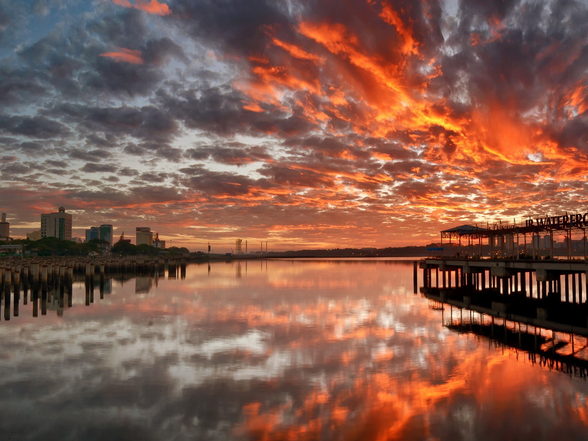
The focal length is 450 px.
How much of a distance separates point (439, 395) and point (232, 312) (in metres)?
21.3

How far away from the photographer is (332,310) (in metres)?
35.0

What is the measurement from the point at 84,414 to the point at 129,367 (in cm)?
497

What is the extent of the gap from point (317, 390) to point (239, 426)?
378cm

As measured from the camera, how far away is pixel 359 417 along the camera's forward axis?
1213 centimetres

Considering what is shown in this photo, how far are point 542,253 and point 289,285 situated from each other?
112 ft

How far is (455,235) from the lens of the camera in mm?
55397

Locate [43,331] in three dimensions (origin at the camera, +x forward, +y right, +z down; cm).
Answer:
(2340, -1339, 593)

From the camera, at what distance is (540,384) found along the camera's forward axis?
15687mm

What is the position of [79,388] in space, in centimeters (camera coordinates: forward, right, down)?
(1382, -675, 530)

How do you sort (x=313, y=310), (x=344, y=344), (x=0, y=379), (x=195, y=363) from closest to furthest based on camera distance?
(x=0, y=379) → (x=195, y=363) → (x=344, y=344) → (x=313, y=310)

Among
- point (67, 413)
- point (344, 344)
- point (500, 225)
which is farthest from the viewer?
point (500, 225)

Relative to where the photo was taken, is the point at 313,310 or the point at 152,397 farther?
the point at 313,310

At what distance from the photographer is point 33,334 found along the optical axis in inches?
887

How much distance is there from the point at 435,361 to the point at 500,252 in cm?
3610

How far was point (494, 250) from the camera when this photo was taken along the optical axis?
55625 millimetres

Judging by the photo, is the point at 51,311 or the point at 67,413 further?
the point at 51,311

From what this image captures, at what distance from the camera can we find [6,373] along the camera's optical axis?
50.3 feet

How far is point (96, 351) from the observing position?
62.4ft

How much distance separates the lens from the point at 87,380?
1479 centimetres

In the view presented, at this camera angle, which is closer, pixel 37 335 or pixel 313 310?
pixel 37 335

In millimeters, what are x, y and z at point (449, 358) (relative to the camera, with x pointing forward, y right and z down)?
(19398, 6534, 5829)

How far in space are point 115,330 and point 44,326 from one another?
4.26 meters
